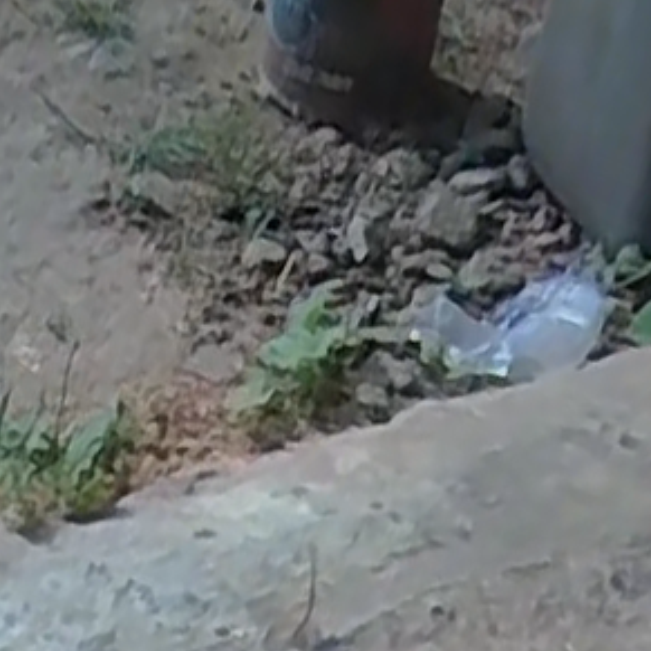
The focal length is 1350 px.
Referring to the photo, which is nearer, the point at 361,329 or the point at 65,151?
the point at 361,329

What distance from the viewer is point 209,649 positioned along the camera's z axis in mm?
692

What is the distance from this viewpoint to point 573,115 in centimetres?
115.8

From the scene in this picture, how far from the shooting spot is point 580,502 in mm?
792

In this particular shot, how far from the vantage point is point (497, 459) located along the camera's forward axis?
2.714ft

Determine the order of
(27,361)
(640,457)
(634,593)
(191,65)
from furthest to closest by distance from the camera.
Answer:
(191,65) > (27,361) > (640,457) > (634,593)

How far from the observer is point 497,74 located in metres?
1.516

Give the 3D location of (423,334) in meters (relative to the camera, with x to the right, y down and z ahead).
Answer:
(0.077, 0.008, 1.068)

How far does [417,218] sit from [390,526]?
1.727 feet

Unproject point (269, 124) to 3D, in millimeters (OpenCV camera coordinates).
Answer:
(-56, -196, 1361)

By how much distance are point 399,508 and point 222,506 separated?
0.107 m

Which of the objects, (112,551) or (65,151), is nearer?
(112,551)

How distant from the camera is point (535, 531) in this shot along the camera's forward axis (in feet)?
2.531

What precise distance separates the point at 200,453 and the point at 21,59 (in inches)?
25.24

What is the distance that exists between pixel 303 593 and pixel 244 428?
0.262 meters

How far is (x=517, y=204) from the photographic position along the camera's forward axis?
128.4cm

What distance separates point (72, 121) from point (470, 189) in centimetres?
38.2

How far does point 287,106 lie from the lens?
1375 mm

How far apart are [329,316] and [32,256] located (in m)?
0.254

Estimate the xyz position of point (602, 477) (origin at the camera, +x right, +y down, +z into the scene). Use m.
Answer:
(0.166, 0.091, 0.811)

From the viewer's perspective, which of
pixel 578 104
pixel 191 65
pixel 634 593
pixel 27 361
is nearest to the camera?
pixel 634 593

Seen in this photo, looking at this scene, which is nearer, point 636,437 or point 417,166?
point 636,437

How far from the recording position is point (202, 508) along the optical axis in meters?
0.806
